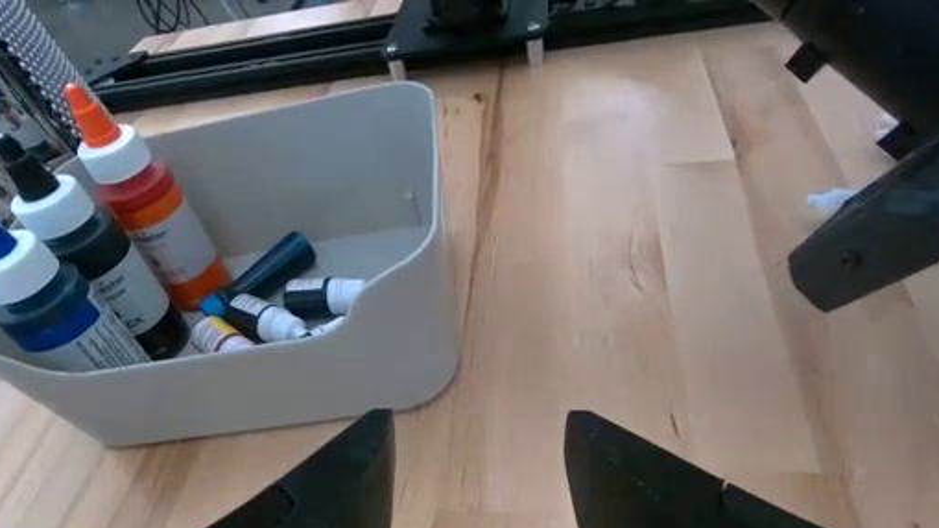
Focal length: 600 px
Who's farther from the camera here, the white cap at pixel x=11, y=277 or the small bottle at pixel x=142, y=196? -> the small bottle
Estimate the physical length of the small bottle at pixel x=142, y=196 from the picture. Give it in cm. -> 11.3 cm
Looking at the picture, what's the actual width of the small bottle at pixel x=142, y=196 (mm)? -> 31 mm
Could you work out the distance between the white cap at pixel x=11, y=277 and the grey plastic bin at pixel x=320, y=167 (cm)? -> 14.2 cm
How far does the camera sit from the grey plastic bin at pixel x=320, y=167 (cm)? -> 29.8 cm
